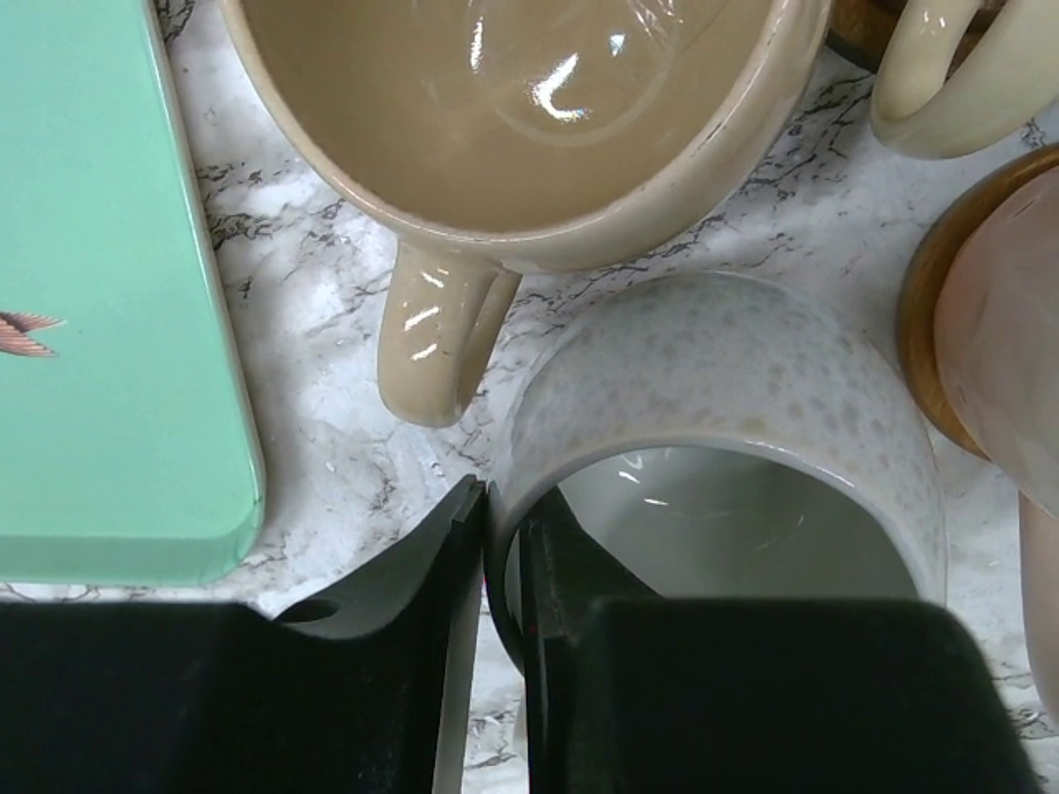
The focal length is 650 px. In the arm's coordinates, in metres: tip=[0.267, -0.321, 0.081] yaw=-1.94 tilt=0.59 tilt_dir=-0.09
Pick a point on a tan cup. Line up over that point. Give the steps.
Tan cup: pixel (523, 136)
Spot straight below the gripper: (547, 404)
Gap right in the picture ≈ -0.005 m
Gap up in the picture ≈ 0.080 m
Picture right, in the arm's axes = (cos(yaw), sin(yaw)) = (cos(-1.94), sin(-1.94)) = (-0.361, -0.933)
Picture up, in the arm's axes = (-sin(yaw), cos(yaw)) = (0.933, -0.361)
Move = gap right × picture right + gap up × picture up = -0.005 × (-0.361, -0.933) + 0.080 × (0.933, -0.361) = (0.076, -0.024) m
Target = tip + move = (0.267, -0.321) + (0.076, -0.024) = (0.343, -0.345) m
Length of the move = √(0.076² + (-0.024)²) = 0.080 m
Lined up before moving (within 0.02 m)? 0.080 ≥ 0.02, so no
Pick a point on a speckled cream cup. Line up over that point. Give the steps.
Speckled cream cup: pixel (730, 363)
Spot straight below the gripper: (547, 404)
Gap right in the picture ≈ 0.045 m
Gap up in the picture ≈ 0.037 m
Picture right, in the arm's axes = (cos(yaw), sin(yaw)) = (cos(-1.94), sin(-1.94)) = (-0.361, -0.933)
Picture up, in the arm's axes = (-sin(yaw), cos(yaw)) = (0.933, -0.361)
Move = gap right × picture right + gap up × picture up = 0.045 × (-0.361, -0.933) + 0.037 × (0.933, -0.361) = (0.018, -0.055) m
Target = tip + move = (0.267, -0.321) + (0.018, -0.055) = (0.285, -0.376) m
Length of the move = √(0.018² + (-0.055)²) = 0.058 m
Lined up before moving (within 0.02 m)? 0.058 ≥ 0.02, so no
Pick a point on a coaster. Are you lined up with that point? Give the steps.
Coaster: pixel (932, 260)
Spot straight below the gripper: (547, 404)
Gap right in the picture ≈ 0.103 m
Gap up in the picture ≈ 0.049 m
Picture right, in the arm's axes = (cos(yaw), sin(yaw)) = (cos(-1.94), sin(-1.94)) = (-0.361, -0.933)
Picture up, in the arm's axes = (-sin(yaw), cos(yaw)) = (0.933, -0.361)
Move = gap right × picture right + gap up × picture up = 0.103 × (-0.361, -0.933) + 0.049 × (0.933, -0.361) = (0.009, -0.114) m
Target = tip + move = (0.267, -0.321) + (0.009, -0.114) = (0.276, -0.435) m
Length of the move = √(0.009² + (-0.114)²) = 0.114 m
Lined up (within 0.02 m)? 0.114 ≥ 0.02, so no
